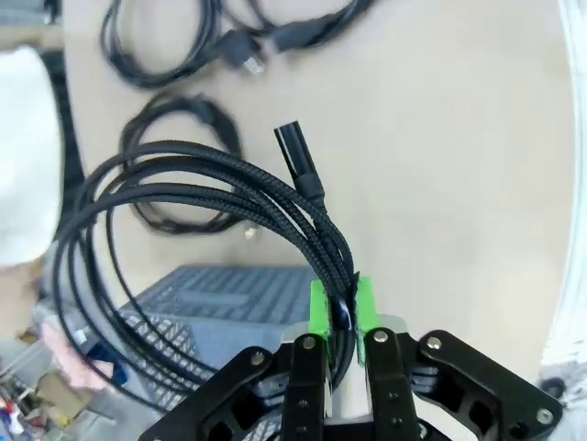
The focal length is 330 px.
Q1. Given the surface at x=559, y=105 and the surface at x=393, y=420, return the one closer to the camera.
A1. surface at x=393, y=420

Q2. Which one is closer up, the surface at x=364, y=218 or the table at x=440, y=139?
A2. table at x=440, y=139

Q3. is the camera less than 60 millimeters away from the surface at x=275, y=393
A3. nope

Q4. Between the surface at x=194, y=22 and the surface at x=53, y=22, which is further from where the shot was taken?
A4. surface at x=53, y=22

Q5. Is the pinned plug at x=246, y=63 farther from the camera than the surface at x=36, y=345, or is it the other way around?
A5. surface at x=36, y=345

